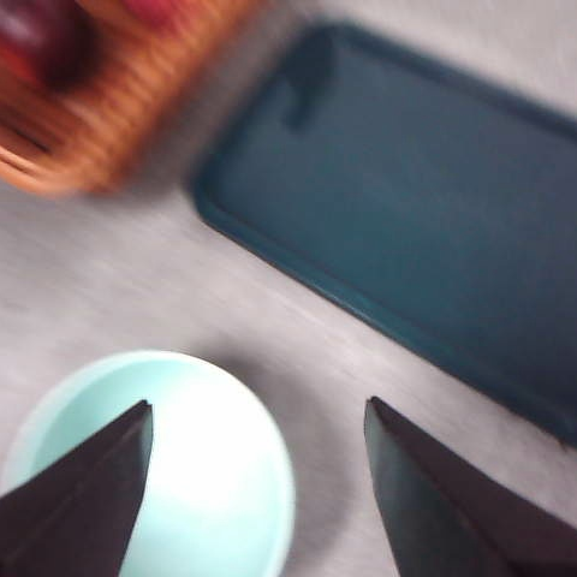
Would you say the plum at (41, 34) is left or right of the gripper? Answer in JSON.
Answer:
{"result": "left"}
What forward advance puts the fingertips level with the plum at (41, 34)? (in centimetres) Answer in JSON.
Answer:
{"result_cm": 24.6}
how far sideways is the basket at (43, 108) from the tool tip
(in centimetres) Answer in JSON. Positive means right.
Answer:
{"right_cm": -14.2}
Along the gripper's pointing direction, how far is the fingertip plane from the basket at (43, 108)? (in centimetres) Answer in JSON.
Answer:
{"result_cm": 27.7}
